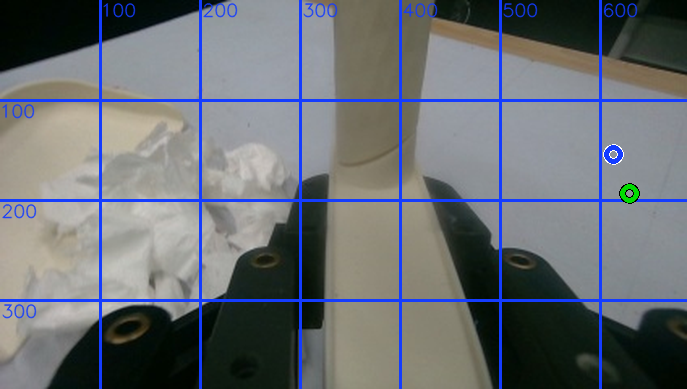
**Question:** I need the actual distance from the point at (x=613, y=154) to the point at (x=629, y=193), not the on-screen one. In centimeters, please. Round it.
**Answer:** 4 centimetres

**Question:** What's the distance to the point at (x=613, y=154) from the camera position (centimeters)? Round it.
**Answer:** 23 centimetres

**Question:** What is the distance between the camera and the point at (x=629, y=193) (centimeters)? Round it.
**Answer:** 20 centimetres

